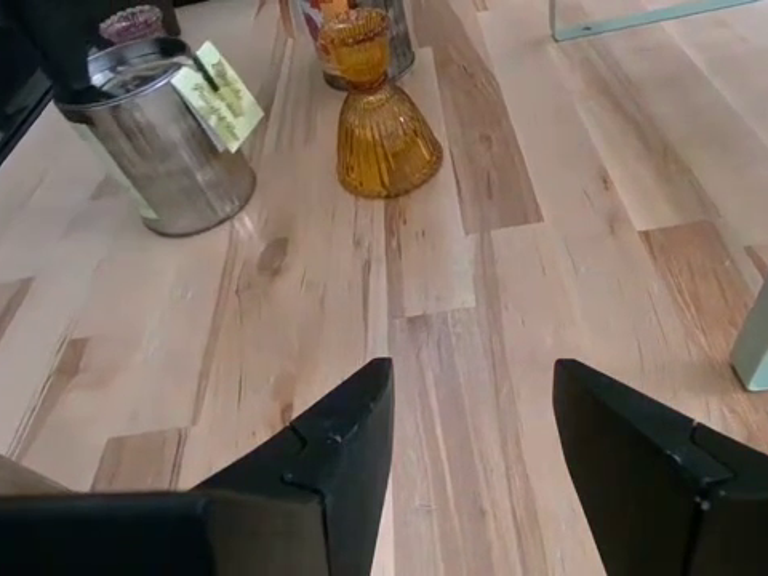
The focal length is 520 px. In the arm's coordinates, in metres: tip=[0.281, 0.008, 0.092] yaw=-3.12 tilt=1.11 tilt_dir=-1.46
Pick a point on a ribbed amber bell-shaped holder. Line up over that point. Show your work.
Ribbed amber bell-shaped holder: at (389, 149)
Spot straight below the gripper: (520, 541)
Error right in the image ≈ -0.051 m
Error up in the image ≈ 0.210 m
Image right, in the arm's axes = (cos(yaw), sin(yaw)) = (cos(-3.12), sin(-3.12)) = (-1.000, -0.022)
Image up, in the arm's axes = (-sin(yaw), cos(yaw)) = (0.022, -1.000)
Move = error right * image right + error up * image up = -0.051 * (-1.000, -0.022) + 0.210 * (0.022, -1.000) = (0.056, -0.209) m
Target = tip + move = (0.281, 0.008) + (0.056, -0.209) = (0.337, -0.201) m
Distance to move = sqrt(0.056^2 + (-0.209)^2) = 0.216 m
Lined up before the move (within 0.02 m)? 0.216 >= 0.02, so no
